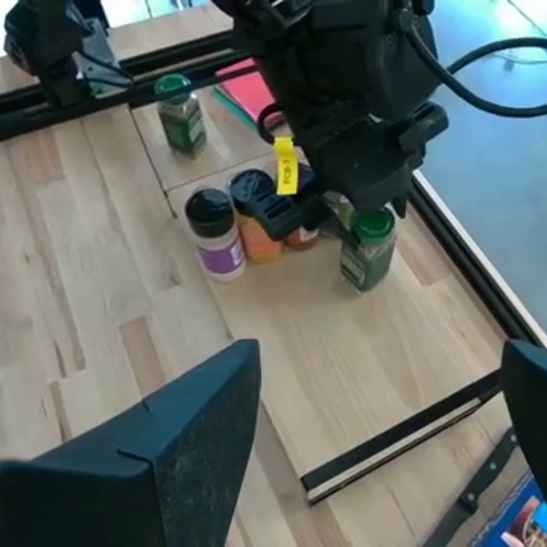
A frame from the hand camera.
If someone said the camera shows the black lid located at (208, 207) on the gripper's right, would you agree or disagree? disagree
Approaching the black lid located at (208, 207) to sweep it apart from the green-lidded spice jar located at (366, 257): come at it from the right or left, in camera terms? right
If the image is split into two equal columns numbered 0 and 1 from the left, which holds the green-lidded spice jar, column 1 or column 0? column 1
